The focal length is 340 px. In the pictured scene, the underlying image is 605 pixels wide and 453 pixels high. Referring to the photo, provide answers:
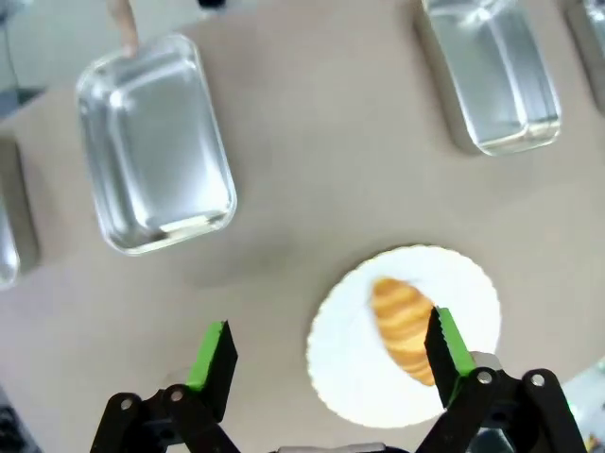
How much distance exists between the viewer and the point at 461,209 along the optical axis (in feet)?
1.12

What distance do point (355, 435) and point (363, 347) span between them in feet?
0.45

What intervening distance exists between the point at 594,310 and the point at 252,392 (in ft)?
1.64

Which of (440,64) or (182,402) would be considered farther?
(440,64)

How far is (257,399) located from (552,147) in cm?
47.0

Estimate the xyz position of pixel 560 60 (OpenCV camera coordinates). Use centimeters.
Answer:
(34.2, -22.7, 32.0)

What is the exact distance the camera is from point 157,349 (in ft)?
1.14

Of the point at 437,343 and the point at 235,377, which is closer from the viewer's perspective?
the point at 437,343

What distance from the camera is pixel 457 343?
0.10 meters

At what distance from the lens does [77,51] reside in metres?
1.12

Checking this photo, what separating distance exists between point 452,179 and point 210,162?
249 mm

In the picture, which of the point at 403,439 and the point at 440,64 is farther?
the point at 403,439

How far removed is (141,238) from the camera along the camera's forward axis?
309mm

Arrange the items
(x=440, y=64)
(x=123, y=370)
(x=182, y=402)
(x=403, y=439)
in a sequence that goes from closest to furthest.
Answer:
(x=182, y=402) < (x=440, y=64) < (x=123, y=370) < (x=403, y=439)

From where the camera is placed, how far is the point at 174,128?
315mm

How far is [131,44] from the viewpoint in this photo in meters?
0.25

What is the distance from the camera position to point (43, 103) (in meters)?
0.30

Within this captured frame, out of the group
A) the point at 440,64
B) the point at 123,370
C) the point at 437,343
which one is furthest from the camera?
the point at 123,370

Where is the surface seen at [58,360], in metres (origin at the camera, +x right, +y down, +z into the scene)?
(-0.321, 0.169, 0.346)

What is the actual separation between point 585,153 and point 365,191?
32.4cm

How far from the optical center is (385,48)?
31.5 centimetres

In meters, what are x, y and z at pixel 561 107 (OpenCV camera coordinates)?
(0.331, -0.160, 0.329)

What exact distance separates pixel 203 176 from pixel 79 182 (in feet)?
0.48
